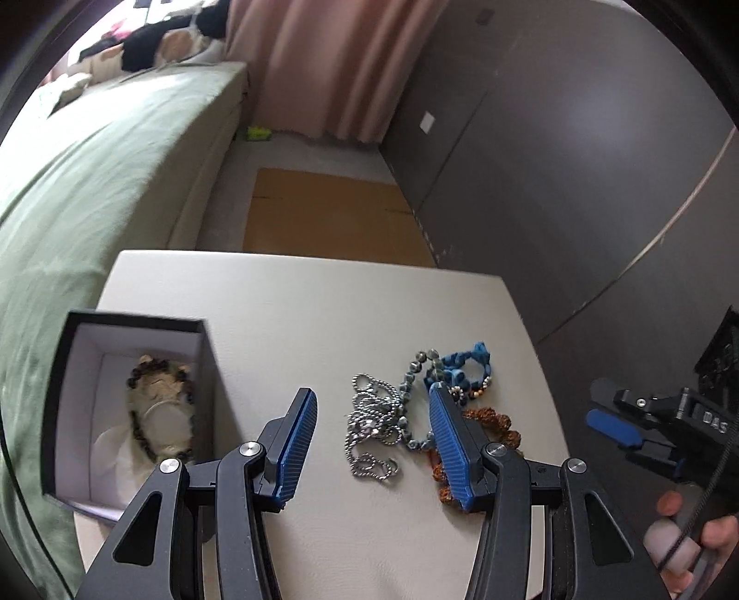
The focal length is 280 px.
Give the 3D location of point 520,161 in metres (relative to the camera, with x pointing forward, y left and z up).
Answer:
(0.608, -0.406, 0.434)

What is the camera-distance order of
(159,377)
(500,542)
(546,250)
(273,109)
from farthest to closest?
(273,109), (546,250), (159,377), (500,542)

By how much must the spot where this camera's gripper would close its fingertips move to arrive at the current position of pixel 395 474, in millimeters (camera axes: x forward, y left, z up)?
(43, -16, -70)

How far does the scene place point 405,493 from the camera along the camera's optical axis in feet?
0.553

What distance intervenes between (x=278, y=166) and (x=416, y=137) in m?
0.624

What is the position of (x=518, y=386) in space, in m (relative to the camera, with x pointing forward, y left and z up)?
(0.249, -0.145, -0.065)

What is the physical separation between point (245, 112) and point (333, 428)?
151.7cm

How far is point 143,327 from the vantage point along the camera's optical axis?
122 mm

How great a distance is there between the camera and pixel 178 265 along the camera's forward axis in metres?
0.200

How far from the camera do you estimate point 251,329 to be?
198mm

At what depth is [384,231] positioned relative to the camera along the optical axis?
1.015 m

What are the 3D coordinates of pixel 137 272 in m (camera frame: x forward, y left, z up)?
(0.181, 0.202, 0.042)

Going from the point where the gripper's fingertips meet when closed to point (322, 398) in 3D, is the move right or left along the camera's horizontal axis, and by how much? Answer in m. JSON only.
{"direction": "left", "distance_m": 0.033}

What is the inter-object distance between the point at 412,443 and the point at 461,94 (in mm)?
1131

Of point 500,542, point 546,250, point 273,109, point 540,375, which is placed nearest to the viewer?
point 500,542

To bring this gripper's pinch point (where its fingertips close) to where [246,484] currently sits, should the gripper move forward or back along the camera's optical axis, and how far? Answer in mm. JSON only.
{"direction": "back", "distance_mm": 70}

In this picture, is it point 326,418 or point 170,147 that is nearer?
point 326,418

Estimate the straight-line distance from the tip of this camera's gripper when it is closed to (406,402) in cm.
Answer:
8.2

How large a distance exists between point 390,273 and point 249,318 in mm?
139

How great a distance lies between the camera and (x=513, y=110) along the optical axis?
582 millimetres

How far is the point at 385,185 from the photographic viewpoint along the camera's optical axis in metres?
1.215

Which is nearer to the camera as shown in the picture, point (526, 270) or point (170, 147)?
point (170, 147)

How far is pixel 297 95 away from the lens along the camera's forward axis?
3.281ft

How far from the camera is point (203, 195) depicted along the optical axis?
0.620 m

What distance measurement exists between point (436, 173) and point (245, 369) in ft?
3.429

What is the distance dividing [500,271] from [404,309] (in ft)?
1.917

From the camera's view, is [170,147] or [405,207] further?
[405,207]
